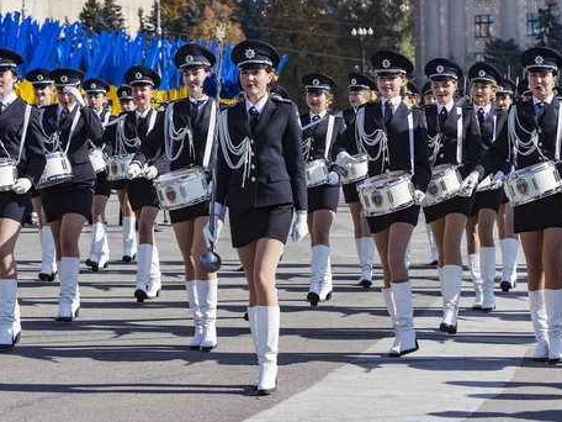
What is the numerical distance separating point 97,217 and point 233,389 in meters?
8.69

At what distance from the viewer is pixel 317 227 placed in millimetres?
14785

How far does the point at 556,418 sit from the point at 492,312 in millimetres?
5248

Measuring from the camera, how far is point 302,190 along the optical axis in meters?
9.63

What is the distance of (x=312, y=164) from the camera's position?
49.0ft

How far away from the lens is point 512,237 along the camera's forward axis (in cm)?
1532

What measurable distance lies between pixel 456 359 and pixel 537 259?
3.35 feet

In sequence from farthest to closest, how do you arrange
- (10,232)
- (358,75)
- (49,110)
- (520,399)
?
(358,75) > (49,110) > (10,232) > (520,399)

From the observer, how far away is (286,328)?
41.2 ft

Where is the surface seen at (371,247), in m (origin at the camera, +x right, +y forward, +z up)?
(1.09, 16.17, -0.44)

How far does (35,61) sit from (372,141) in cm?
2539

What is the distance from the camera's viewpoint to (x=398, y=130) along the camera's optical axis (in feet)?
36.2

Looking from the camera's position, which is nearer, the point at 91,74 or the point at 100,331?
the point at 100,331

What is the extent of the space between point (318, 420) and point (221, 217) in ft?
7.22

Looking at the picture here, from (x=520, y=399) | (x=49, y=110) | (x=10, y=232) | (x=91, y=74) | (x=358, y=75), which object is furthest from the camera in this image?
(x=91, y=74)

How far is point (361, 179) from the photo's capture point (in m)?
15.9

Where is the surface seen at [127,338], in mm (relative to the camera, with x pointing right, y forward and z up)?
(-1372, 12104, -1141)

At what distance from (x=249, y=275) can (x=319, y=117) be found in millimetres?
5899

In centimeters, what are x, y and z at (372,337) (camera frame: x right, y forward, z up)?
(81, 1187, -111)

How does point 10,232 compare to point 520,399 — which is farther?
point 10,232

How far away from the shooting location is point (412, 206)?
10.9 m

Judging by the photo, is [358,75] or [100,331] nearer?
[100,331]

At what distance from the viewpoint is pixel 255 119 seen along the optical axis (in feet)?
31.6
